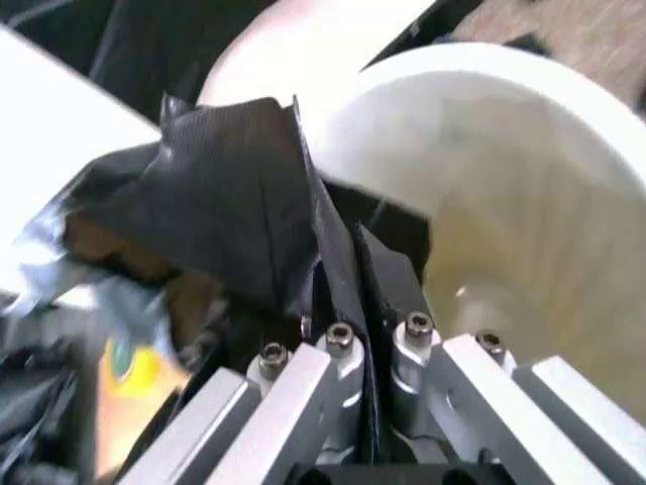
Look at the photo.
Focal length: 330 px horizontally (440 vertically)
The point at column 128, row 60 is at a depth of 35.0 cm.
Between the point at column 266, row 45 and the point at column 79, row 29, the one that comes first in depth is the point at column 79, row 29.
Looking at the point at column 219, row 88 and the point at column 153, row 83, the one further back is the point at column 219, row 88.
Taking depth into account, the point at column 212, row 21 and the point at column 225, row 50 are 5.0 cm apart.
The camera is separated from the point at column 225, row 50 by 41.6 cm.
